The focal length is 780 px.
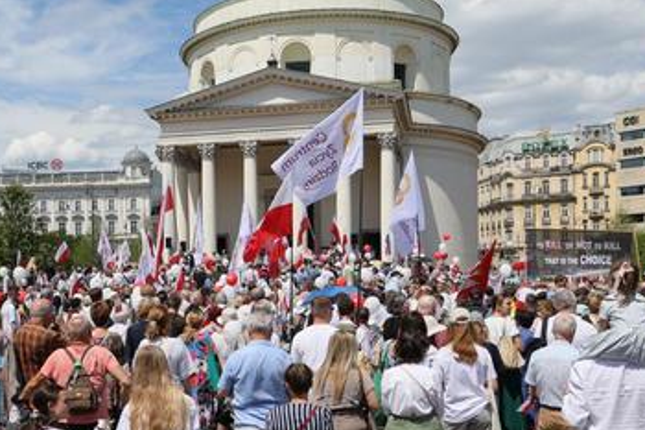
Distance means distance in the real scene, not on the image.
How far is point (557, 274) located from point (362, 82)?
1501 inches

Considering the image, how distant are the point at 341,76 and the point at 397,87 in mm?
5067

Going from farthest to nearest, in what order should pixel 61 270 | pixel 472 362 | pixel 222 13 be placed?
pixel 222 13 → pixel 61 270 → pixel 472 362

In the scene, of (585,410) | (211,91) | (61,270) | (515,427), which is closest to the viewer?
(585,410)

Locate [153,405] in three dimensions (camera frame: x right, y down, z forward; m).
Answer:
(-1.08, 1.22, 4.84)

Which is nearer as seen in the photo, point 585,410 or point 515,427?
point 585,410

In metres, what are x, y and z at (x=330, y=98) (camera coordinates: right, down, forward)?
(0.39, -7.09, 49.18)

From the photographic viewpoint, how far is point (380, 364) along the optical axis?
9960mm

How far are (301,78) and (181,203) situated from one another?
11.8 meters

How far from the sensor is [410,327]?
7.02 m

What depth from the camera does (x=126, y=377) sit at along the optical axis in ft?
21.6

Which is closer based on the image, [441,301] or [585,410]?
[585,410]

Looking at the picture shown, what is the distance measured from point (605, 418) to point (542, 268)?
42.3ft

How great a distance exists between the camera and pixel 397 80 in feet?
193

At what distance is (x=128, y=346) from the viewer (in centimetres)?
957

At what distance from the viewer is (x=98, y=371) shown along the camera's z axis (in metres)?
6.64

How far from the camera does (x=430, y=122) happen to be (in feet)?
200

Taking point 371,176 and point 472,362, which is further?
point 371,176

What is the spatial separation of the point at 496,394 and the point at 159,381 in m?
5.99

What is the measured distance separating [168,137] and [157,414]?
46546 mm

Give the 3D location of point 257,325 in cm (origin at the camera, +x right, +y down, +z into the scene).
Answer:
(-60, 101, 701)

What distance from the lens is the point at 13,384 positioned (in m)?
8.93

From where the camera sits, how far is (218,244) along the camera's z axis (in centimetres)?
5377
